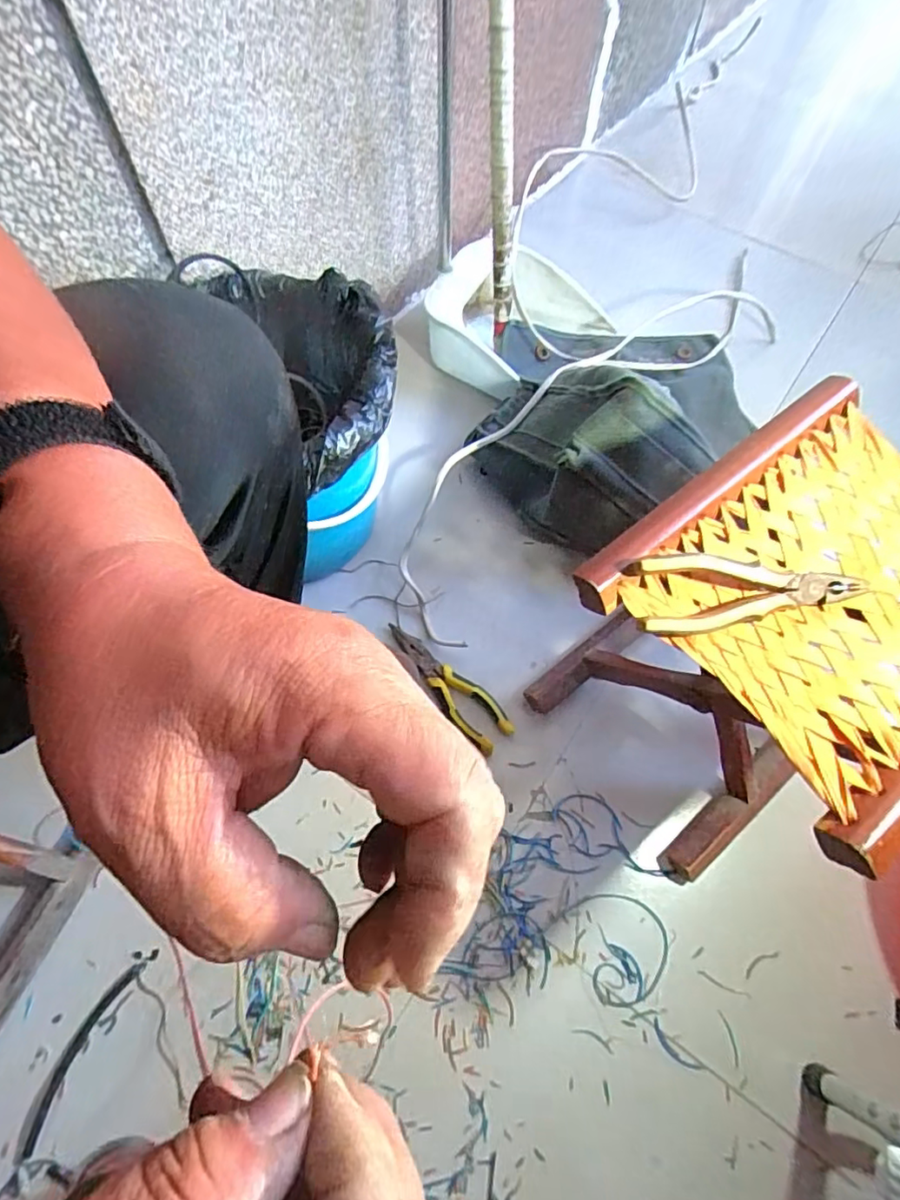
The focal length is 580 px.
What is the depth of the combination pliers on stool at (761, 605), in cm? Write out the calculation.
Opposite edges: (623, 570), (868, 588)
Physical size parallel to the image plane ≈ 16.7 cm
Size in the image = √((868 - 623)² + (588 - 570)²) = 246 px
Distance = focal length × physical size / size in the image = 580 × 16.7 / 246 = 39.4 cm
